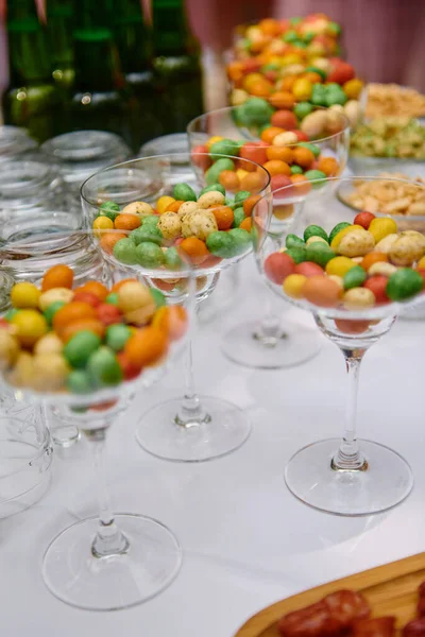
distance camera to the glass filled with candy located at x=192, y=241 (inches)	26.4
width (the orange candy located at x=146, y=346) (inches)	0.7
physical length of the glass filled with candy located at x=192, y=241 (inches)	7.0
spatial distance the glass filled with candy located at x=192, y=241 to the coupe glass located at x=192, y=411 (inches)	6.1
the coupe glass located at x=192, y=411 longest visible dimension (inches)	7.5
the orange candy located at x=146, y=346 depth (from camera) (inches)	22.2
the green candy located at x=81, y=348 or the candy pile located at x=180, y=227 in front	green candy
